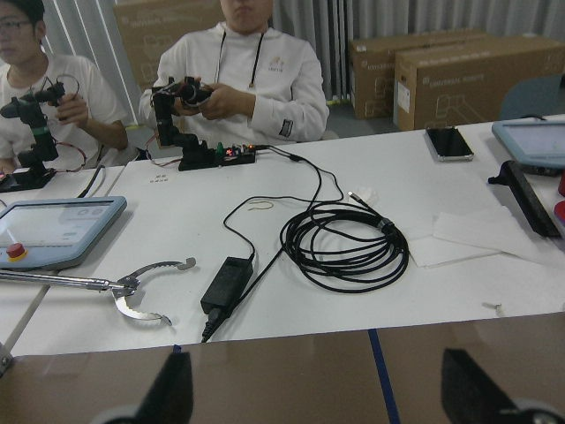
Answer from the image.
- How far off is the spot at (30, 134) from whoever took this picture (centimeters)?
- 132.2 cm
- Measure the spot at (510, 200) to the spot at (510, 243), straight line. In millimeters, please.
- 131 mm
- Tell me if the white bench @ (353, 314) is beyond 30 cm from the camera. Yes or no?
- yes
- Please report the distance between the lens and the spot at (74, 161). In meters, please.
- 1.298 m
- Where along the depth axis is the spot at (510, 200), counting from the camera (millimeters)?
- 783 mm
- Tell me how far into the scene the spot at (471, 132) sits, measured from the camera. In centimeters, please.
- 103.3 cm
